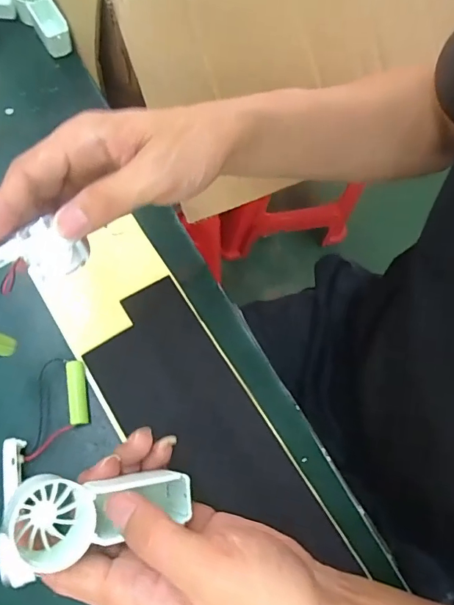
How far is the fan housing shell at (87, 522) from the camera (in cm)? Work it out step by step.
Endpoints: (2, 525), (191, 518)
Physical span ≈ 9.9 cm
Apparent span = √((191 - 2)² + (525 - 518)²) = 189 px
Focal length ≈ 460 px
Depth = focal length · physical span / apparent span = 460 · 9.9 / 189 = 24.1 cm
